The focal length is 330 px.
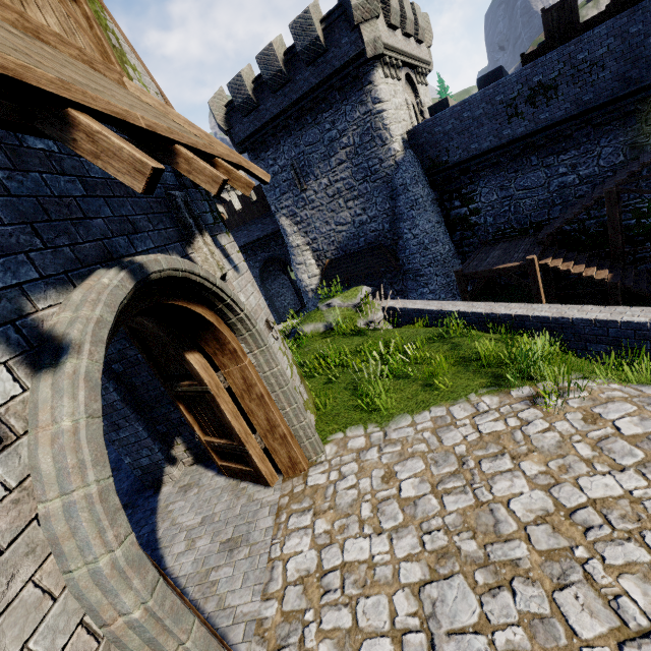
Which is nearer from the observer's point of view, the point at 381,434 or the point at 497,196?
the point at 381,434

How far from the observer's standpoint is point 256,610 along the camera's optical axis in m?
3.72

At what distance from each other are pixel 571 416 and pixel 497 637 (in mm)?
2843

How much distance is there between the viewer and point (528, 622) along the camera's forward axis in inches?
109

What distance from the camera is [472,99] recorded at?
15.5 metres

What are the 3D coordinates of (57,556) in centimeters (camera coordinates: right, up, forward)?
(-136, -118, 166)

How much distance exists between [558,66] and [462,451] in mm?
16809

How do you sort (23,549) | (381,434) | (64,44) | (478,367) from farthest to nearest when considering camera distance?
1. (478,367)
2. (381,434)
3. (64,44)
4. (23,549)

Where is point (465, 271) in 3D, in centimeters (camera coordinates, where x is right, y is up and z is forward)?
(647, 252, 1506)

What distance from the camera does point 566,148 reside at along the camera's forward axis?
14.5m

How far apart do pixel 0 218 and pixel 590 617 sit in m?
5.22

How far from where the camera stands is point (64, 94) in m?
1.74

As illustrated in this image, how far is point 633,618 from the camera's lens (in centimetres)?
255

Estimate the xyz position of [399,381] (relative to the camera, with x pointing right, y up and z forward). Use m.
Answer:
(1.52, -1.16, 6.70)

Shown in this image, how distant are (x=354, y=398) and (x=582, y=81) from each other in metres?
16.1

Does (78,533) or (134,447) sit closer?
(78,533)

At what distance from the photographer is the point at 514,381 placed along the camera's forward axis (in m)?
5.20

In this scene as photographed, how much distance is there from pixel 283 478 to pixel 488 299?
1663cm

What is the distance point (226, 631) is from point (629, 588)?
3967 mm

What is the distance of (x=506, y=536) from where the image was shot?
3412mm

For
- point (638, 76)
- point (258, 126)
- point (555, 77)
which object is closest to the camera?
point (638, 76)

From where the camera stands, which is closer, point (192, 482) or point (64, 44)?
point (64, 44)

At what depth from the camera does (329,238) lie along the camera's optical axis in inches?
862
